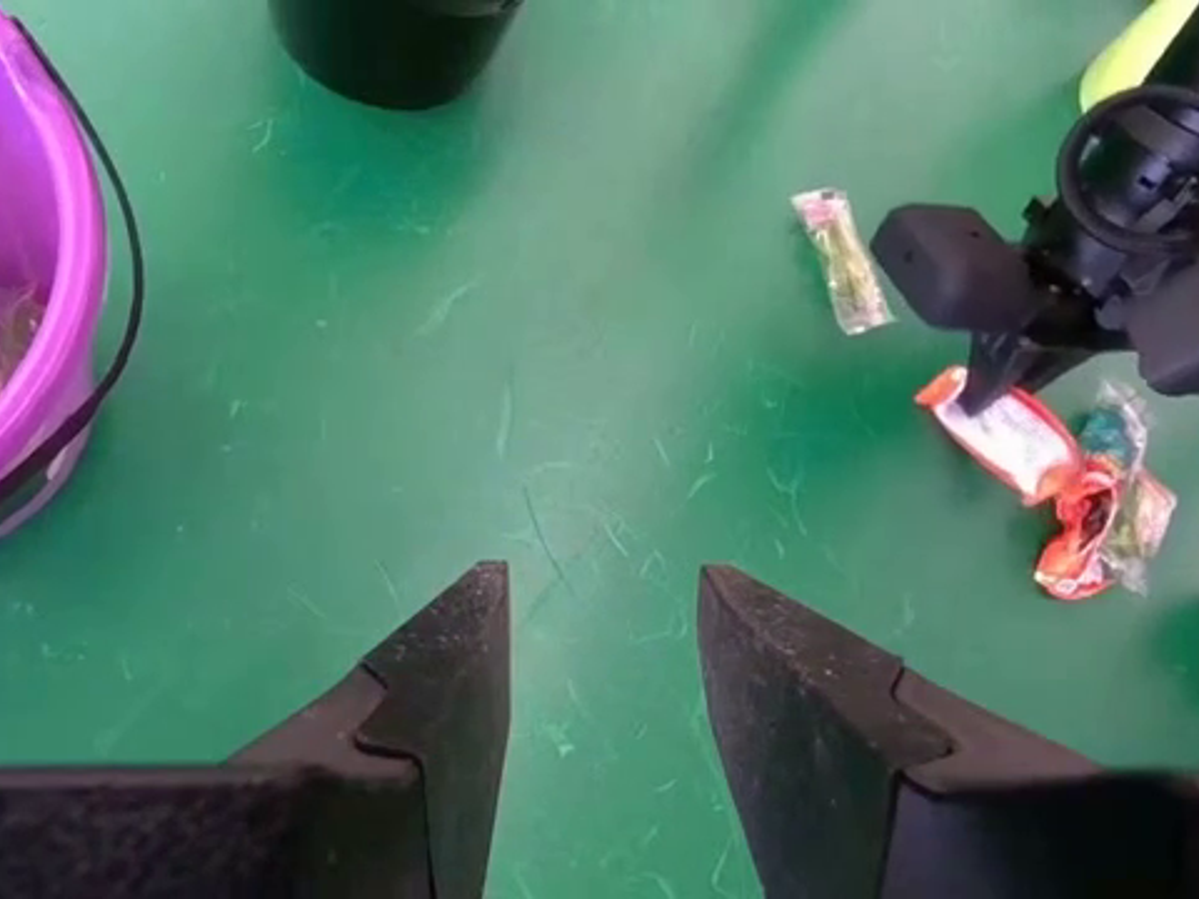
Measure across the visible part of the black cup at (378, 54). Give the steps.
Actual size ~ 8.8 cm
Opposite edges: (293, 54), (490, 54)
Apparent size = 490 - 293 = 197 px
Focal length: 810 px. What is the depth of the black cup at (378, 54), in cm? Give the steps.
Distance from the camera = focal length * actual size / apparent size = 810 * 8.8 / 197 = 36.2 cm
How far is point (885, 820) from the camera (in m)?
0.061
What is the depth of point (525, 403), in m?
0.357
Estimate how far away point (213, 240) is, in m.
0.339
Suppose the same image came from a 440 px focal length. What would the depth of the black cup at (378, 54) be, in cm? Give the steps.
Distance from the camera = focal length * actual size / apparent size = 440 * 8.8 / 197 = 19.7 cm
